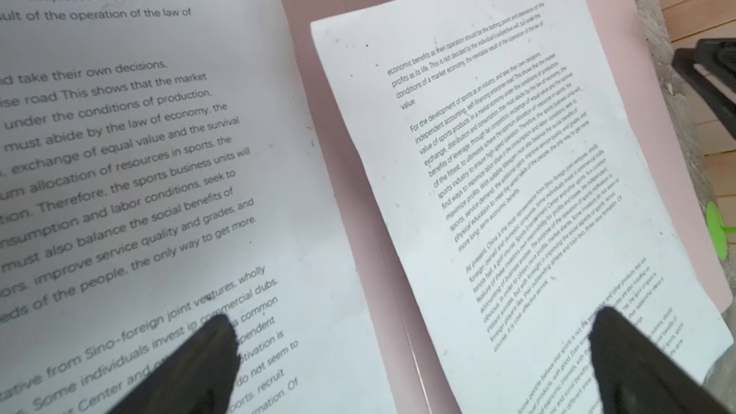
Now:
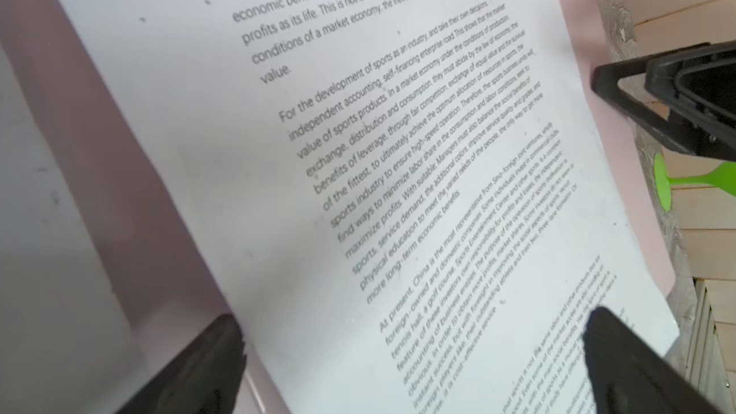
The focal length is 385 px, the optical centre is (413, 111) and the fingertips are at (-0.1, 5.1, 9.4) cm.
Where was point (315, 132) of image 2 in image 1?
[428, 139]
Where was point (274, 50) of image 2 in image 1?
[407, 90]
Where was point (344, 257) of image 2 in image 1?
[445, 218]
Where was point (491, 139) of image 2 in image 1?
[543, 154]
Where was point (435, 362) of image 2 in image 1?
[502, 306]
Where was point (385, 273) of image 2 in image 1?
[469, 235]
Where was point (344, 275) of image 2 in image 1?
[445, 230]
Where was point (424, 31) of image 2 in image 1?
[493, 76]
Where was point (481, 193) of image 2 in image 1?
[535, 193]
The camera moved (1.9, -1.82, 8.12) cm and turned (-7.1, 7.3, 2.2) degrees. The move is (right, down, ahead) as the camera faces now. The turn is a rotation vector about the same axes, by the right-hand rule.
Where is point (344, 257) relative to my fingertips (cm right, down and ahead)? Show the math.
In image 1: (445, 218)
Lens distortion: small
Without the rotation = (445, 218) rotated by (7.1, -7.3, -2.2) degrees = (399, 167)
Shift in y = 167 - 257 = -90 px
Pixels from centre = 167 - 111 = 56 px
Depth = (focal length * move down - pixels from centre * move ahead) / shift = (385 * (-1.82) - 56 * 8.12) / (-90) = (-700.7 - 454.72) / (-90) = -1155.42 / (-90) = 12.8 cm
Right of the camera ≈ -2.3 cm
Down from the camera ≈ 4.6 cm
Offset = (right, down, depth) - fingertips = (-2.3, 4.6, 12.8) - (-0.1, 5.1, 9.4) = (-2.2, -0.5, 3.4) cm
If I closed now, would that point be between the fingertips? no
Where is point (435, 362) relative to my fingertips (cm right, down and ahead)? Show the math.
In image 1: (502, 306)
Lens distortion: small
Without the rotation = (502, 306) rotated by (7.1, -7.3, -2.2) degrees = (454, 244)
Shift in y = 244 - 362 = -118 px
Pixels from centre = 244 - 111 = 133 px
Depth = (focal length * move down - pixels from centre * move ahead) / shift = (385 * (-1.82) - 133 * 8.12) / (-118) = (-700.7 - 1079.96) / (-118) = -1780.66 / (-118) = 15.1 cm
Right of the camera ≈ 0.9 cm
Down from the camera ≈ 9.2 cm
Offset = (right, down, depth) - fingertips = (0.9, 9.2, 15.1) - (-0.1, 5.1, 9.4) = (1.0, 4.1, 5.7) cm
If I closed now, would that point be between the fingertips? no
